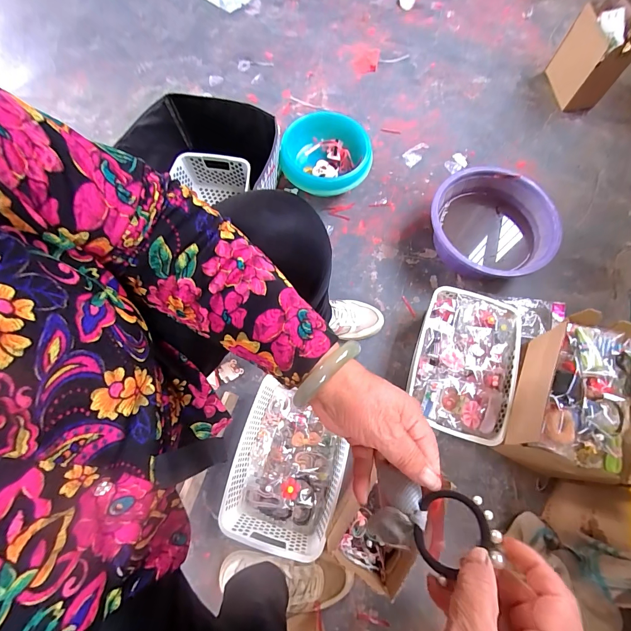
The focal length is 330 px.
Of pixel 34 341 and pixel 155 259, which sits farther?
pixel 155 259

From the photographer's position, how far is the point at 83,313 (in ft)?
0.73

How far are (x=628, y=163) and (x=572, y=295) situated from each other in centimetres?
48.1

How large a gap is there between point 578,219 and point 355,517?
935 mm

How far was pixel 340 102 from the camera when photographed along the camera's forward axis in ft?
3.51

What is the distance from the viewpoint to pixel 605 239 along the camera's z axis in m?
0.88

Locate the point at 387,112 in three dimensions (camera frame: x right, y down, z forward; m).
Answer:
(0.220, -0.622, 1.020)

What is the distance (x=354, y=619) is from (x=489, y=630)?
0.58m

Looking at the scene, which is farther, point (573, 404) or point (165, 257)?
point (573, 404)

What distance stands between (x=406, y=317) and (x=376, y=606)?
58.3 cm

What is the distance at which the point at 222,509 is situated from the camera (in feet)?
1.96

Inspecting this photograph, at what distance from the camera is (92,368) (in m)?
0.22

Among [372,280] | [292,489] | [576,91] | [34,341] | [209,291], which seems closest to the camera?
[34,341]

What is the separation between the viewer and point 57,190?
0.21m

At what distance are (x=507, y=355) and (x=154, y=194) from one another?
0.70 meters

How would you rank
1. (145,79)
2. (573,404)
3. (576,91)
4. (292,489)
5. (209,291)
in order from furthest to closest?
(145,79)
(576,91)
(292,489)
(573,404)
(209,291)

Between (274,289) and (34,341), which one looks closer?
(34,341)

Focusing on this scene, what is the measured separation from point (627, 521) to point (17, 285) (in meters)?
0.78

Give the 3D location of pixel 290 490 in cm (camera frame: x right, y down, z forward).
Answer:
(-4.9, 34.4, 65.1)

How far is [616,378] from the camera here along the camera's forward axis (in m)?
0.55

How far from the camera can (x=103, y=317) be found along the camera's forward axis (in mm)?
236

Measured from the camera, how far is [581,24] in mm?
914

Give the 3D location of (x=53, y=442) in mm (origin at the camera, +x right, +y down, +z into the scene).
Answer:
(-148, 72, 188)
